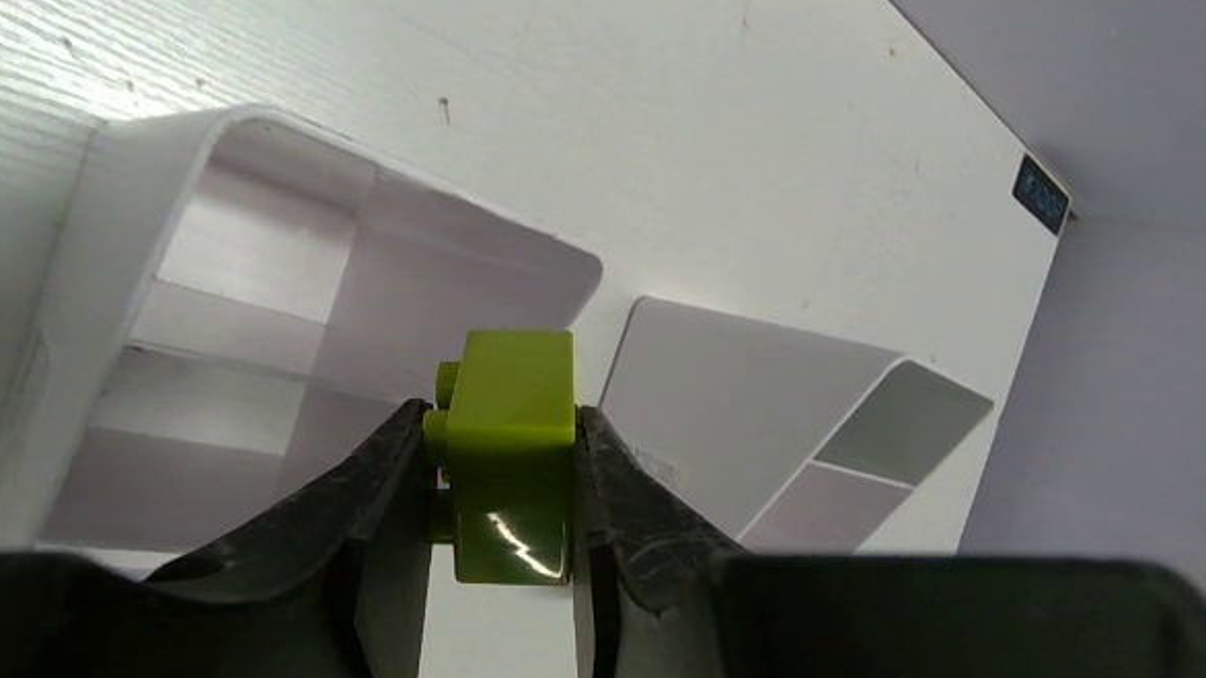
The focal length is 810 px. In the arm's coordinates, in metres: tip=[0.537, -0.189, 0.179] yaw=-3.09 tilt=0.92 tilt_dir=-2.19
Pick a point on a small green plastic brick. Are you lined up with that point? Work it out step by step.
Small green plastic brick: pixel (504, 432)
Going straight down, the gripper lands at: (224, 306)
Offset right in the picture ≈ -0.014 m, after correcting for the viewing angle (in raw pixels, the point is right of the landing spot)
Offset up in the picture ≈ 0.007 m, after correcting for the viewing angle (in raw pixels, the point is below the landing spot)
Picture right, in the arm's axes = (cos(yaw), sin(yaw)) = (cos(-3.09), sin(-3.09)) = (-0.999, -0.052)
Picture up, in the arm's axes = (-sin(yaw), cos(yaw)) = (0.052, -0.999)
Move = offset right * picture right + offset up * picture up = -0.014 * (-0.999, -0.052) + 0.007 * (0.052, -0.999) = (0.014, -0.006) m
New position = tip + move = (0.537, -0.189) + (0.014, -0.006) = (0.551, -0.195) m
Distance to move = sqrt(0.014^2 + (-0.006)^2) = 0.015 m
Lined up (within 0.02 m)? 0.015 < 0.02, so yes
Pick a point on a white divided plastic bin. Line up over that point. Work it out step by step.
White divided plastic bin: pixel (792, 436)
Going straight down, the gripper lands at: (224, 306)
Offset right in the picture ≈ 0.173 m
Offset up in the picture ≈ -0.054 m
Picture right, in the arm's axes = (cos(yaw), sin(yaw)) = (cos(-3.09), sin(-3.09)) = (-0.999, -0.052)
Picture up, in the arm's axes = (-sin(yaw), cos(yaw)) = (0.052, -0.999)
Move = offset right * picture right + offset up * picture up = 0.173 * (-0.999, -0.052) + (-0.054) * (0.052, -0.999) = (-0.176, 0.045) m
New position = tip + move = (0.537, -0.189) + (-0.176, 0.045) = (0.361, -0.144) m
Distance to move = sqrt((-0.176)^2 + 0.045^2) = 0.182 m
Lined up before moving (within 0.02 m)? 0.182 >= 0.02, so no
